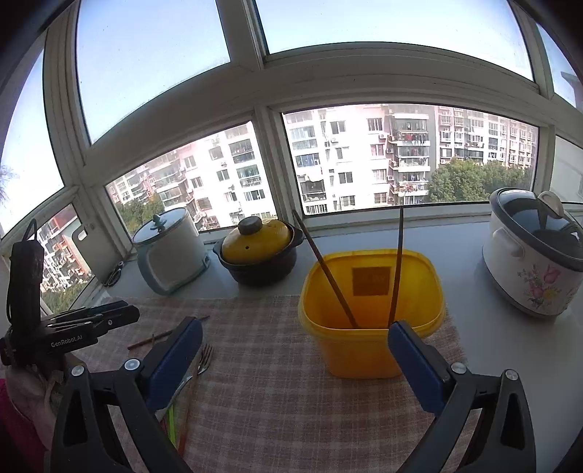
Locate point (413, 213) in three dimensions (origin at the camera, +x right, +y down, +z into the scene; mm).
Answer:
(320, -106, 533)

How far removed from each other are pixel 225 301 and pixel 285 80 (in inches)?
18.41

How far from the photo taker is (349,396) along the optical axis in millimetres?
245

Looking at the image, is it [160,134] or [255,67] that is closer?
[255,67]

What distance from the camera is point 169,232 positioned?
0.447 m

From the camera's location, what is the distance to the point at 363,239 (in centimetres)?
52.0

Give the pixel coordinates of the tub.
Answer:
(371,327)

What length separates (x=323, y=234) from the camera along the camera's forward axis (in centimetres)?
57.0

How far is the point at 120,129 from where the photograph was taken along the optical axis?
0.422 meters

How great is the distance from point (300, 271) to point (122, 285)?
60.3 centimetres

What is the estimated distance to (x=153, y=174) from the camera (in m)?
0.565

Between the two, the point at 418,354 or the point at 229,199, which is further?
the point at 229,199

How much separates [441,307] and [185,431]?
36.4 centimetres

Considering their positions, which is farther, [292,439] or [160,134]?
[160,134]

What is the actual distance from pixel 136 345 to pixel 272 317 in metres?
0.314

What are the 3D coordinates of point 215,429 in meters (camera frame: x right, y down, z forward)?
(-0.109, 0.246, 0.228)

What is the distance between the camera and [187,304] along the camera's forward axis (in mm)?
451

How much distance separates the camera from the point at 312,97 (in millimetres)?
382
